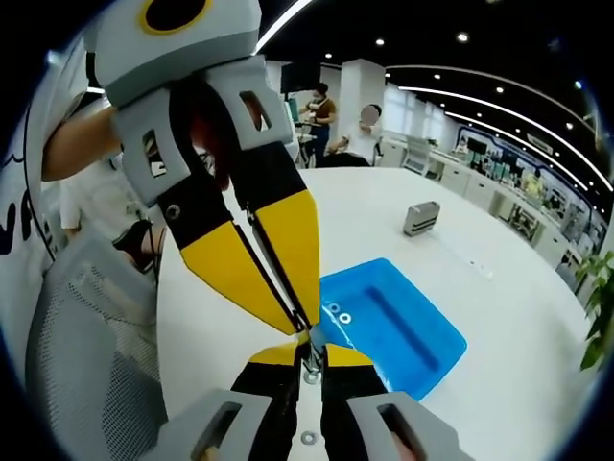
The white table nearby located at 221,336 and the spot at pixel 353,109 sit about 378.6 centimetres from each other.
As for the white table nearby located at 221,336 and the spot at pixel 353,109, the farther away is the spot at pixel 353,109.
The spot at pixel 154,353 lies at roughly 17.9 centimetres from the camera.
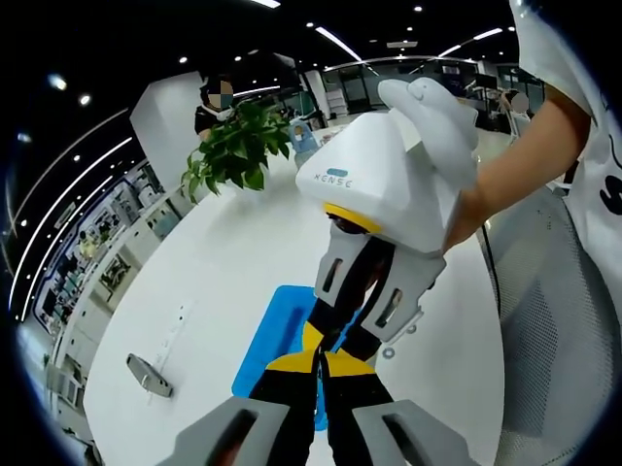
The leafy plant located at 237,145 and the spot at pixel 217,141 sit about 8.8 centimetres from each other.
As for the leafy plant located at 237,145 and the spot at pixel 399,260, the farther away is the leafy plant located at 237,145.
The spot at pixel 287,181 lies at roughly 74.3 centimetres from the camera.
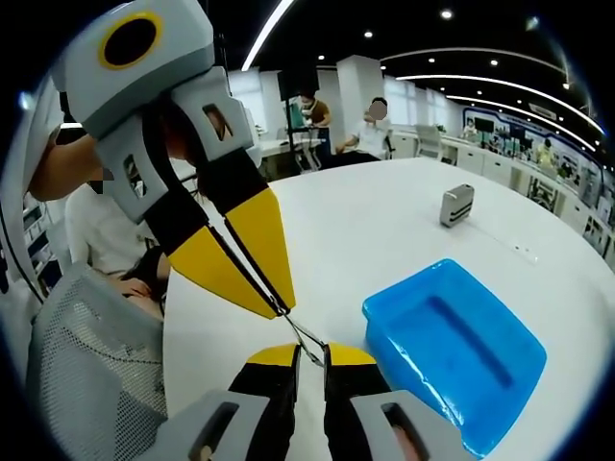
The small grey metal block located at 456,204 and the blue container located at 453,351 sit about 28.8 centimetres from each other.
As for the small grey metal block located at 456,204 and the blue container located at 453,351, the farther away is the small grey metal block.
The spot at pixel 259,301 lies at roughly 8.0 centimetres from the camera.
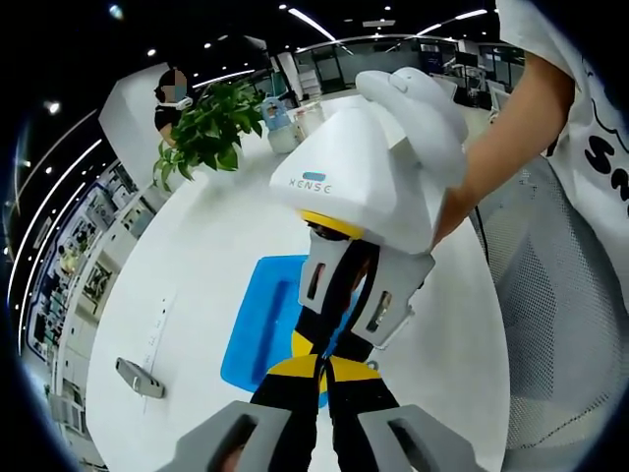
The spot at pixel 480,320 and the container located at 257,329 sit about 28.4 centimetres from each other.
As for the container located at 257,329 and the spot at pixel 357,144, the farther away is the container located at 257,329.
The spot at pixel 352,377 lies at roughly 8.3 centimetres from the camera.
